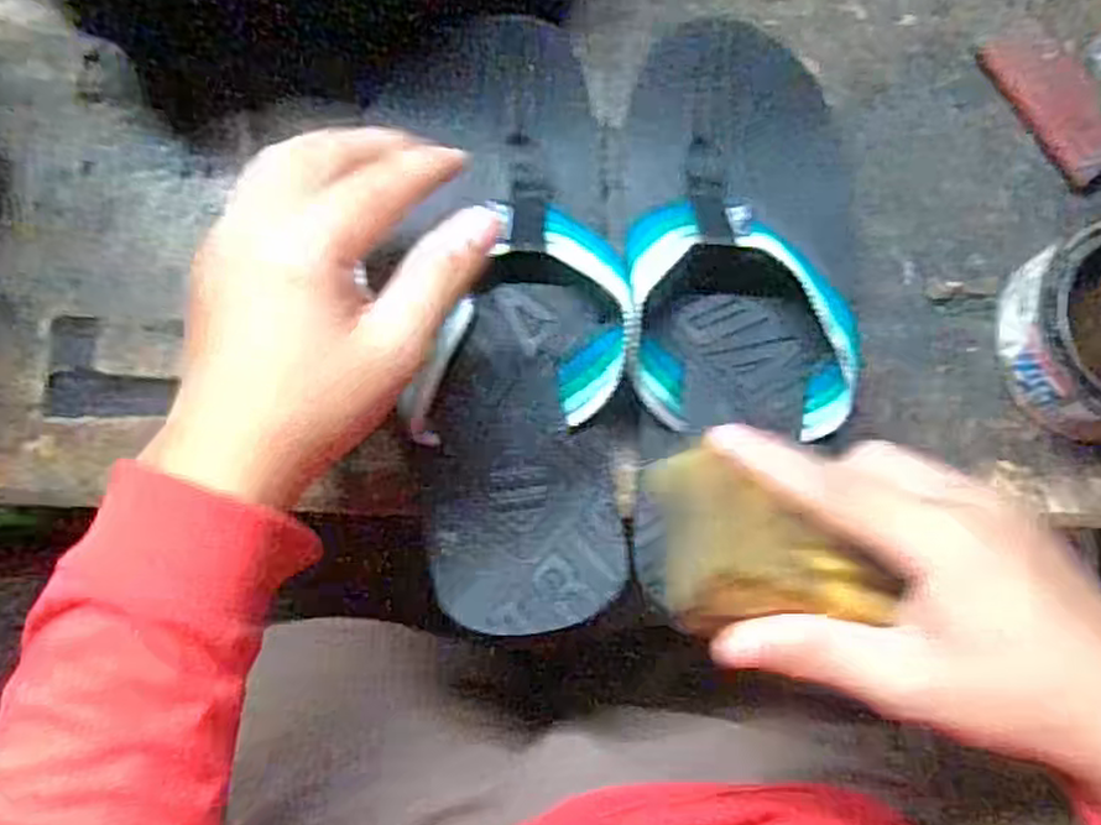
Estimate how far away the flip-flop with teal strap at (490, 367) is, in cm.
38.0
